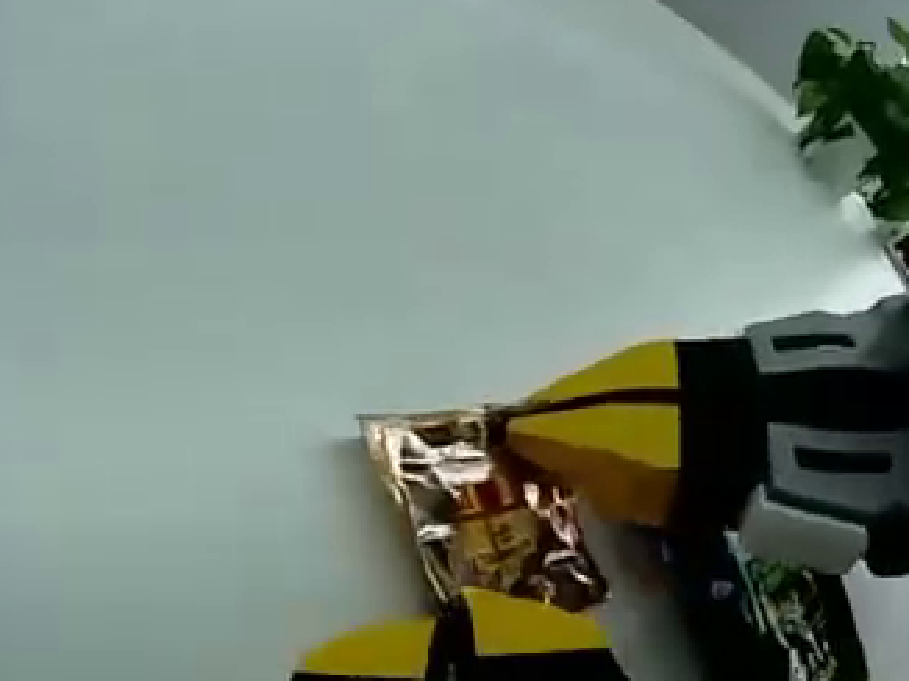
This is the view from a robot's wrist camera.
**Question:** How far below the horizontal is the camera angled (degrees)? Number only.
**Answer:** 44

